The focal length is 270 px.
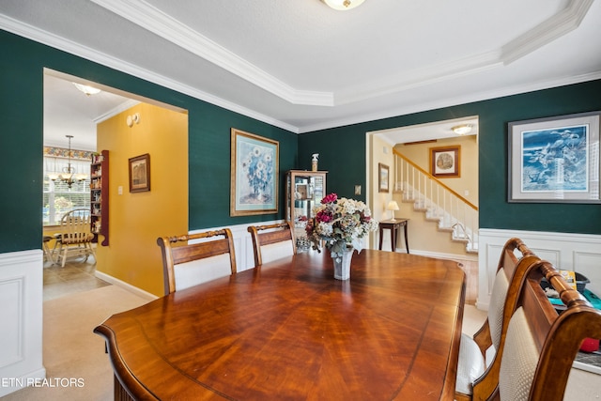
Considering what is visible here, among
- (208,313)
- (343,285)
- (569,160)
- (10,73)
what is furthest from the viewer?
(569,160)

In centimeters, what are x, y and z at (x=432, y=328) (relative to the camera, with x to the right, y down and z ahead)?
(49, 48, 100)

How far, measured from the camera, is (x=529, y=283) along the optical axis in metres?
0.81

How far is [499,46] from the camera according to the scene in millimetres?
2301

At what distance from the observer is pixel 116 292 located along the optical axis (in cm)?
368

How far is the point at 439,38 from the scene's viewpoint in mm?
2180

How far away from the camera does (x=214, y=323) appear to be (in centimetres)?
101

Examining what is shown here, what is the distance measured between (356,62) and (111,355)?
2.75m

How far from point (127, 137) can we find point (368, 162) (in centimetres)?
352

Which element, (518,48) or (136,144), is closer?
(518,48)

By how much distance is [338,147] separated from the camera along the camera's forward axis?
413 cm

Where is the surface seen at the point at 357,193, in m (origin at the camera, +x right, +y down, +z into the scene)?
(0.84, -0.10, 3.98)

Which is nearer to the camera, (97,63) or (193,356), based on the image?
(193,356)

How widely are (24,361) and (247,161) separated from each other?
264 cm

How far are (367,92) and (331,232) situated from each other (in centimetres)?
228

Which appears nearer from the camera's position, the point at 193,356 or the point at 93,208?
the point at 193,356

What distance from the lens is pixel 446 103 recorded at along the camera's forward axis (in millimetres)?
3201

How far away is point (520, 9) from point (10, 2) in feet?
10.7

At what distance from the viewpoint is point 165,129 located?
3225 millimetres

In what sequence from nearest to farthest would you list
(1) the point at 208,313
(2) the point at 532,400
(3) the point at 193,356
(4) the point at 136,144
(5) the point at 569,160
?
(2) the point at 532,400 → (3) the point at 193,356 → (1) the point at 208,313 → (5) the point at 569,160 → (4) the point at 136,144

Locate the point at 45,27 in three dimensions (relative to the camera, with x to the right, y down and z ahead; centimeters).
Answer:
(-175, -118, 183)

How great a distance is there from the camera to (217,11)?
185 centimetres

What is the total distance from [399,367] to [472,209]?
5.68 metres
